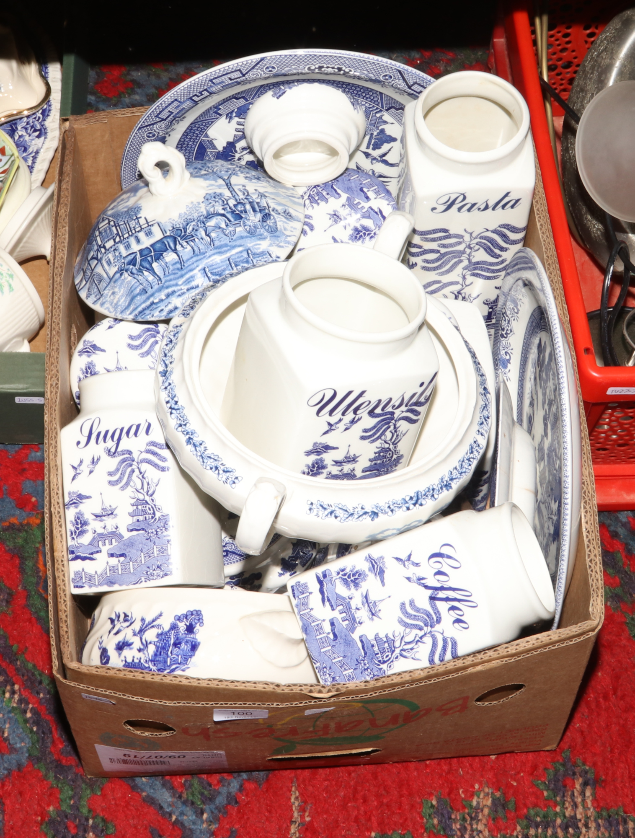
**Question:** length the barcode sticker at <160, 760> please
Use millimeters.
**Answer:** A ruler laid along the barcode sticker at <160, 760> would read about 102 mm.

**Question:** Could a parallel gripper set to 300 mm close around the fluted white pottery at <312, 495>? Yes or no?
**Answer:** yes

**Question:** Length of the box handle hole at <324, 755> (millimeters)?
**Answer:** Measured along its longest side, the box handle hole at <324, 755> is about 92 mm.

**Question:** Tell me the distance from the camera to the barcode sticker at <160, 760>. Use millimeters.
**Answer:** By my estimate, the barcode sticker at <160, 760> is 991 mm from the camera.

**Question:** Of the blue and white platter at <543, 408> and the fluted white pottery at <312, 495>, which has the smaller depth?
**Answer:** Between the fluted white pottery at <312, 495> and the blue and white platter at <543, 408>, the nearer to the camera turns out to be the fluted white pottery.

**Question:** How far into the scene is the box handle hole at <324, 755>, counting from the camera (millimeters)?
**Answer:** The box handle hole at <324, 755> appears at a camera distance of 997 mm.

